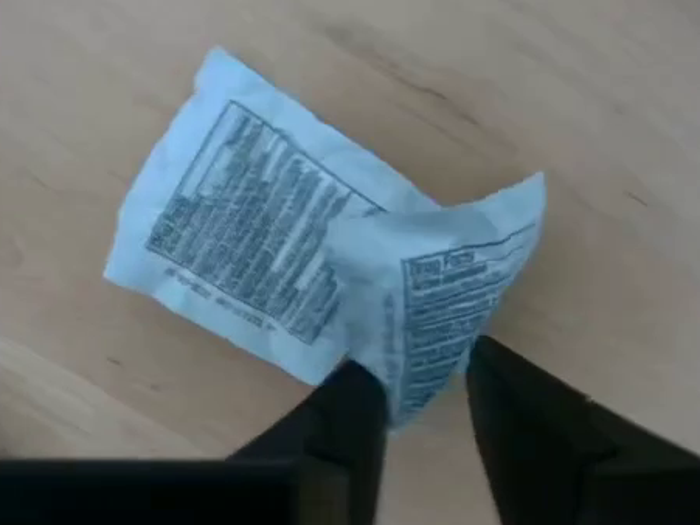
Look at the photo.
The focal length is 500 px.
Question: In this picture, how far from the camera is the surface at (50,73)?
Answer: Around 10.2 centimetres.

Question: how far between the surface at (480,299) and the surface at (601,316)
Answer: About 3.2 centimetres, straight-line.

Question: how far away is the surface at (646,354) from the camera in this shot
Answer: I'd estimate 10.2 centimetres.

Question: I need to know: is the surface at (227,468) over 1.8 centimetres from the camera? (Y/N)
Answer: Y

